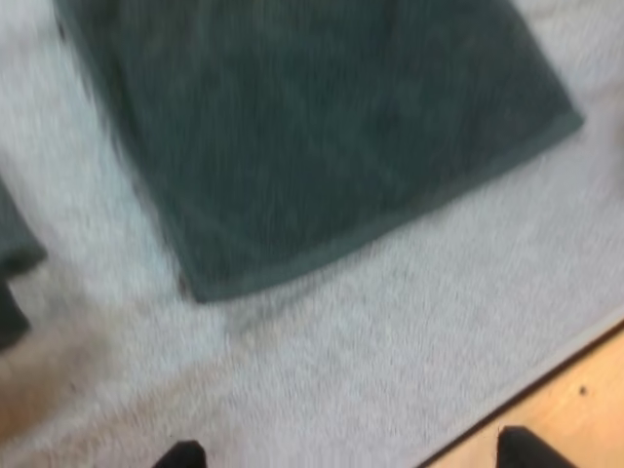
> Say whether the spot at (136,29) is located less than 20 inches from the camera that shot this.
Yes
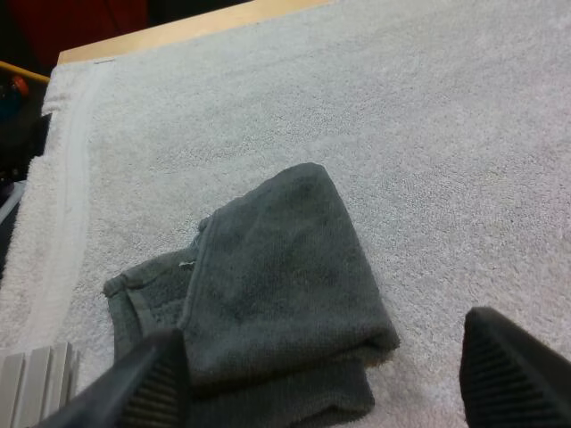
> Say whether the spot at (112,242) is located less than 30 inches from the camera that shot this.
Yes
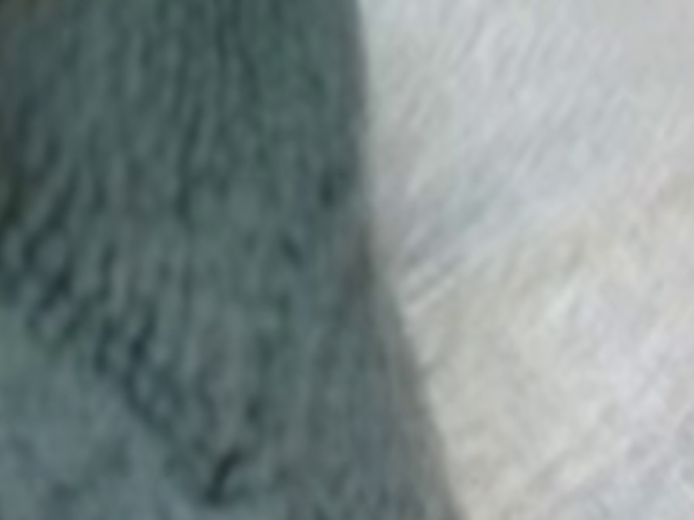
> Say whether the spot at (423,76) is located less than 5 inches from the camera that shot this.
No
